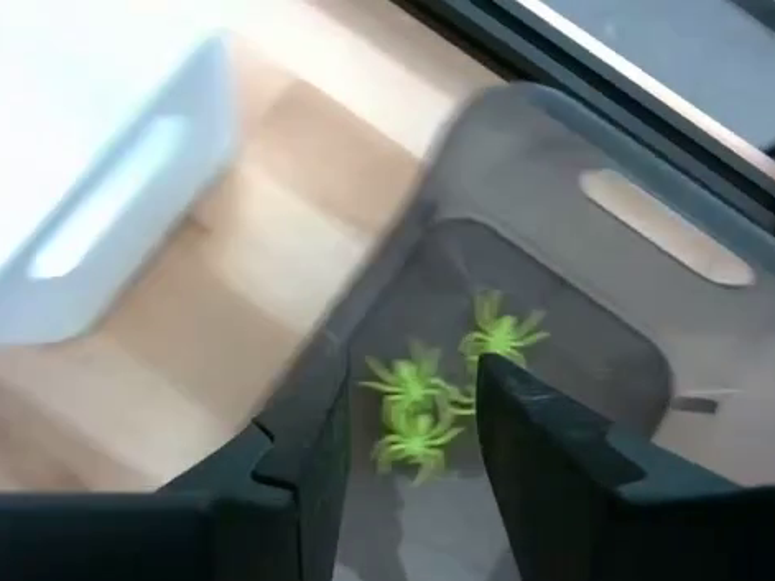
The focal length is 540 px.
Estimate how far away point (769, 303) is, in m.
0.161
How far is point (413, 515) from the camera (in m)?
0.193
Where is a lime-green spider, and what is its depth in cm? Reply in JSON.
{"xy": [420, 436], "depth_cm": 19.6}
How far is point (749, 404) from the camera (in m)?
0.196
